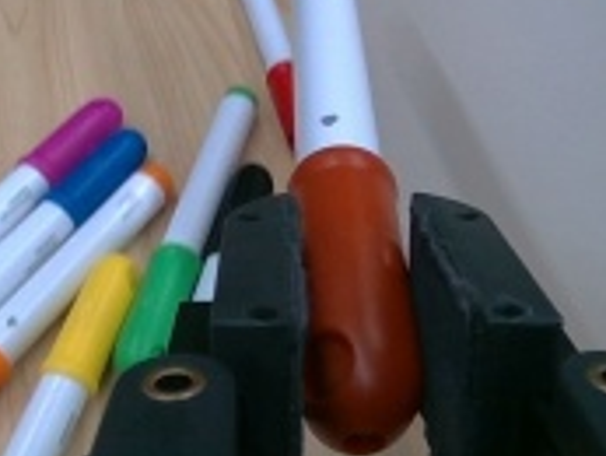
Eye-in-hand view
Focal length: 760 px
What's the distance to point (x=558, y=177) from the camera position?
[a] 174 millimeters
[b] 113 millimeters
a
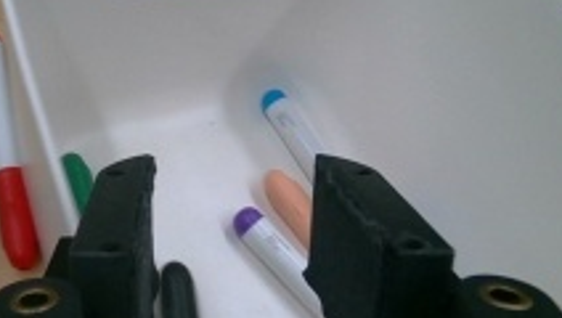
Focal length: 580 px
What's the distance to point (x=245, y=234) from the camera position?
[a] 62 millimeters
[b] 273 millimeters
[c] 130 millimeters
b
